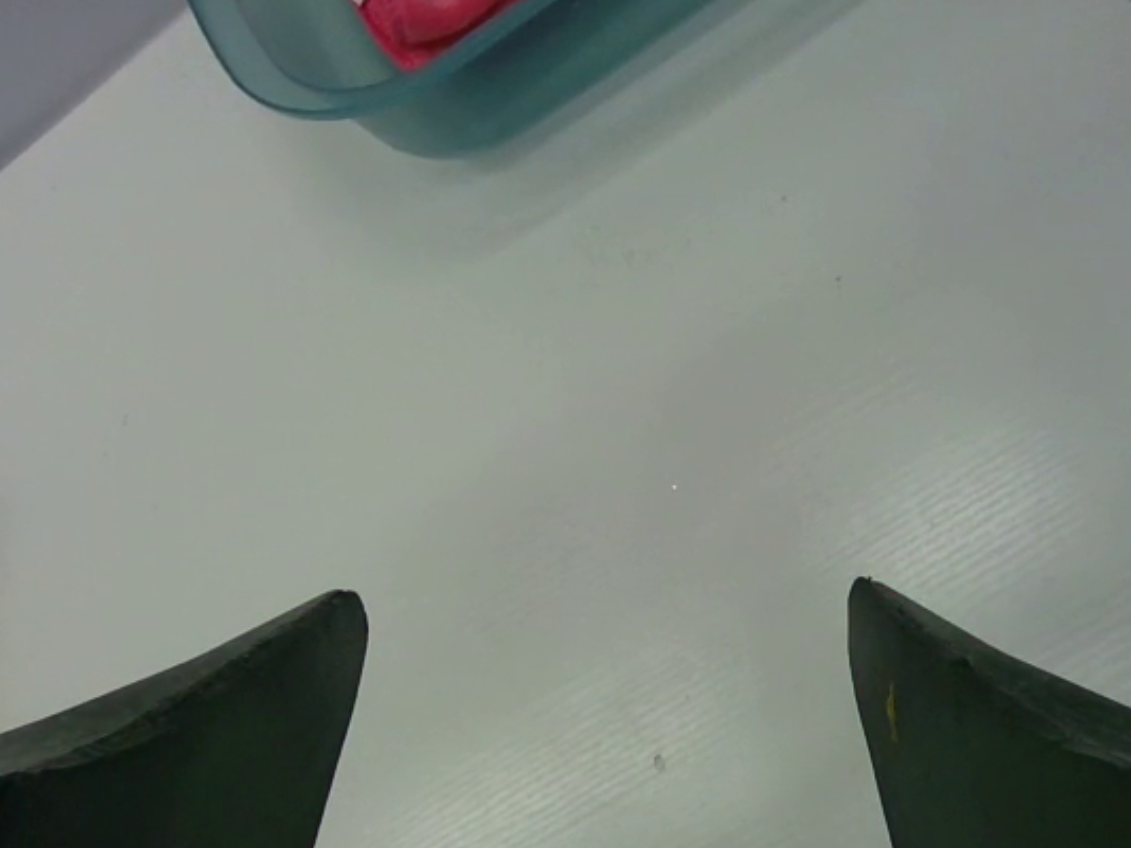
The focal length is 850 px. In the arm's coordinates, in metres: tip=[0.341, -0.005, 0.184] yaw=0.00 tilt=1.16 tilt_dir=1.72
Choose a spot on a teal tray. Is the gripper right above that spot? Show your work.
Teal tray: pixel (503, 92)
Going straight down, the gripper lands at: (768, 663)
Error right in the image ≈ -0.098 m
Error up in the image ≈ 0.242 m
Image right, in the arm's axes = (cos(yaw), sin(yaw)) = (cos(0.00), sin(0.00)) = (1.000, 0.000)
Image up, in the arm's axes = (-sin(yaw), cos(yaw)) = (0.000, 1.000)
Move = error right × image right + error up × image up = -0.098 × (1.000, 0.000) + 0.242 × (0.000, 1.000) = (-0.098, 0.242) m
Target = tip + move = (0.341, -0.005) + (-0.098, 0.242) = (0.243, 0.237) m
Length of the move = √((-0.098)² + 0.242²) = 0.261 m
Lined up (within 0.02 m)? 0.261 ≥ 0.02, so no
